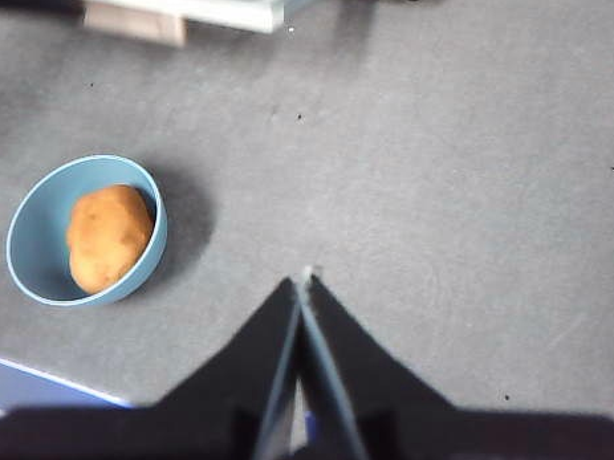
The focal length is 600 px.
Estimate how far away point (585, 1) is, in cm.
51.8
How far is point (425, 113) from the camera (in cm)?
49.8
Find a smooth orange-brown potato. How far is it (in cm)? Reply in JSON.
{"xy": [110, 230], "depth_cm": 43.8}
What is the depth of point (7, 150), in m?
0.565
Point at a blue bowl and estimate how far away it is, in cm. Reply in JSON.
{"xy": [36, 249], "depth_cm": 46.7}
